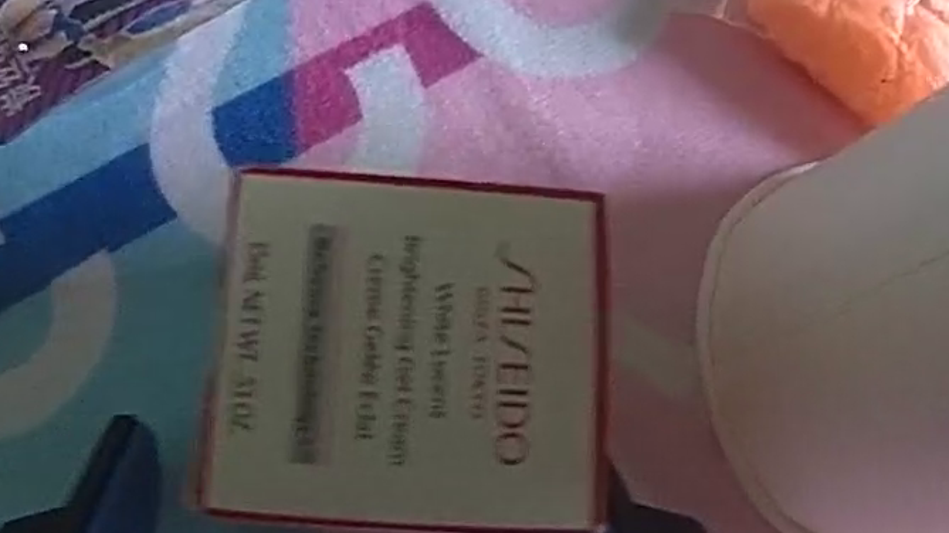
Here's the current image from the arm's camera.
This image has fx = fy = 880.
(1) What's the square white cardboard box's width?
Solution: Probably around 4.2cm.
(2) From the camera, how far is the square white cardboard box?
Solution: About 9.2cm from the camera.
